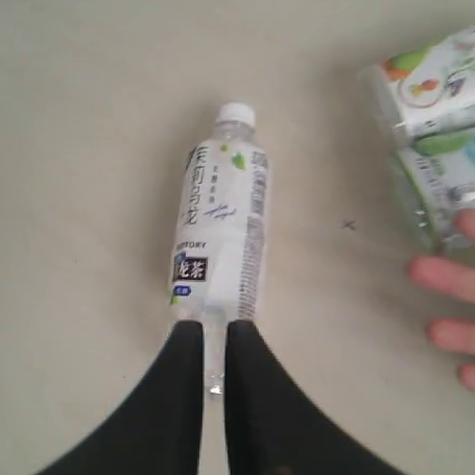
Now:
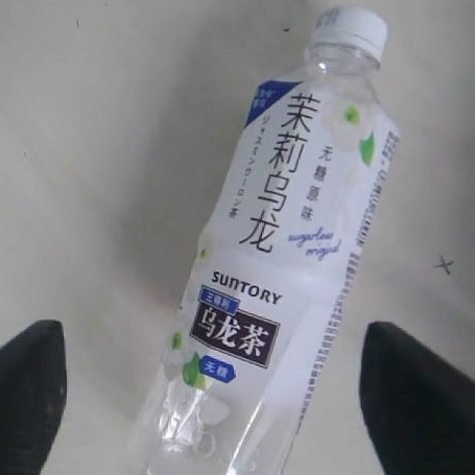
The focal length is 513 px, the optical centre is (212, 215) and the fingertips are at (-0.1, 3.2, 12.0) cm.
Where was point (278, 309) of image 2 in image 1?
[205, 250]
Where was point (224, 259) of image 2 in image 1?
[179, 236]
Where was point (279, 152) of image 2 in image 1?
[193, 177]
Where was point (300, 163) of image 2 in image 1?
[203, 178]
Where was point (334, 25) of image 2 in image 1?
[222, 115]
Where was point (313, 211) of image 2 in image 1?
[214, 197]
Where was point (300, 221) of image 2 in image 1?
[208, 204]
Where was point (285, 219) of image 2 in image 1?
[201, 206]
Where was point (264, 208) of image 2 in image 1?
[191, 204]
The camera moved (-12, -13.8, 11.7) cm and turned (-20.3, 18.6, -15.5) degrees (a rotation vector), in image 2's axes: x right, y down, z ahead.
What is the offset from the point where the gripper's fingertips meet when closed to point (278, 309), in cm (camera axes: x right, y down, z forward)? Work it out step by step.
In image 1: (205, 250)
Lens distortion: small
With the camera's turn undone = (205, 250) rotated by (20.3, -18.6, 15.5) degrees = (44, 33)
Parallax in y = 33 - 309 = -276 px
Pixels from centre = 33 - 215 = -182 px
Depth = (focal length × move down - pixels from centre × move ahead) / parallax = (513 × (-13.8) - (-182) × 11.7) / (-276) = (-7079.4 - (-2129.4)) / (-276) = -4950 / (-276) = 17.9 cm
Right of the camera = (x - centre x) × depth / focal length = (278 - 212) × 17.9 / 513 = 2.3 cm
Down from the camera = (y - centre y) × depth / focal length = (309 - 215) × 17.9 / 513 = 3.3 cm
Offset = (right, down, depth) - fingertips = (2.3, 3.3, 17.9) - (-0.1, 3.2, 12.0) = (2.4, 0.1, 5.9) cm
Is that point where the fingertips would close? no
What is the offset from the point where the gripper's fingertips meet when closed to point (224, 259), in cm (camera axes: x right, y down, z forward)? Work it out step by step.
In image 1: (179, 236)
Lens distortion: small
With the camera's turn undone = (179, 236) rotated by (20.3, -18.6, 15.5) degrees = (17, 7)
Parallax in y = 7 - 259 = -252 px
Pixels from centre = 7 - 215 = -208 px
Depth = (focal length × move down - pixels from centre × move ahead) / parallax = (513 × (-13.8) - (-208) × 11.7) / (-252) = (-7079.4 - (-2433.6)) / (-252) = -4645.8 / (-252) = 18.4 cm
Right of the camera = (x - centre x) × depth / focal length = (224 - 212) × 18.4 / 513 = 0.4 cm
Down from the camera = (y - centre y) × depth / focal length = (259 - 215) × 18.4 / 513 = 1.6 cm
Offset = (right, down, depth) - fingertips = (0.4, 1.6, 18.4) - (-0.1, 3.2, 12.0) = (0.5, -1.6, 6.4) cm
Is that point where the fingertips would close? no
